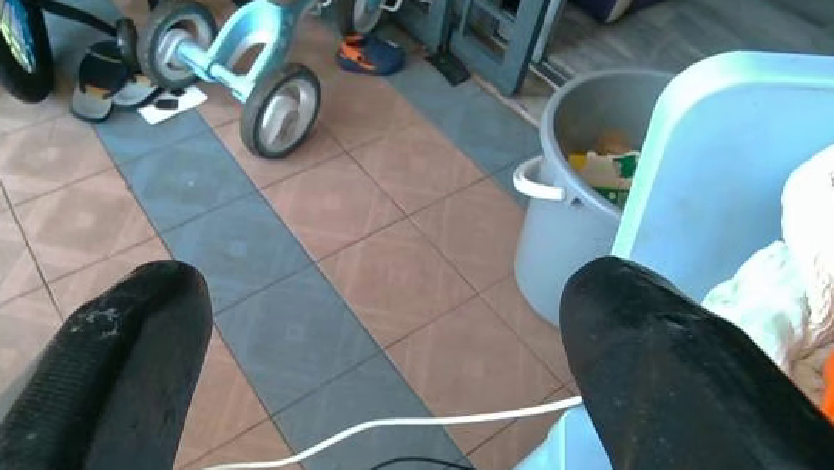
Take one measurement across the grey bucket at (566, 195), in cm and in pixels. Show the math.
Actual size ≈ 35.6 cm
Edges: (529, 302), (612, 70)
Apparent size = √((612 - 529)² + (302 - 70)²) = 246 px
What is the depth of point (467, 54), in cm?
130.1
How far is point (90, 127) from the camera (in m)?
1.178
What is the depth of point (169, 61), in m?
1.193
